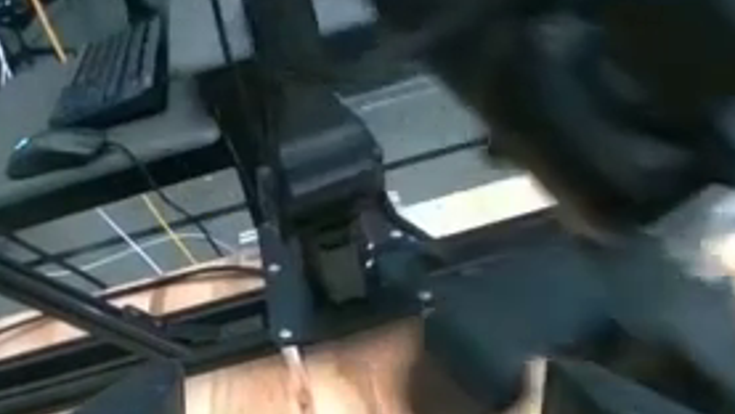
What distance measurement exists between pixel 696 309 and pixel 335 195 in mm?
401

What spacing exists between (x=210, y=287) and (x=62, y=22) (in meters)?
2.994

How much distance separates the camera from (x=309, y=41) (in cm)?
54.8

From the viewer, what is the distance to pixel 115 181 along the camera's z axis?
93.7 cm

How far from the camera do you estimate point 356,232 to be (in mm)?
623

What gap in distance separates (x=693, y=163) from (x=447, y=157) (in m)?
2.618

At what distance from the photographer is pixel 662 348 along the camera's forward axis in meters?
0.201

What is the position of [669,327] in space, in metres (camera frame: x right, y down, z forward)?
(0.067, 0.027, 0.198)

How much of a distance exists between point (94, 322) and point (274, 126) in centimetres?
20.2

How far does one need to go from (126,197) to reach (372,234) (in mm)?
409

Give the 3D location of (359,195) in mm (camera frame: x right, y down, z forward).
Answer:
(-7, -8, 592)

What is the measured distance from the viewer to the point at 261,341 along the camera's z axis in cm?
63.7

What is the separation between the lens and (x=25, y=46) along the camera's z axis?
11.206ft

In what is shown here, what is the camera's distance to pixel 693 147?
0.742ft

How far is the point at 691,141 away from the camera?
0.227 m

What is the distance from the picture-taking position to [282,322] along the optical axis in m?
0.634

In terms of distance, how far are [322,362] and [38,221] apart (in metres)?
0.461

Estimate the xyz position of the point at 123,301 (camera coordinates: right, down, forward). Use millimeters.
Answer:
(-219, 84, 753)
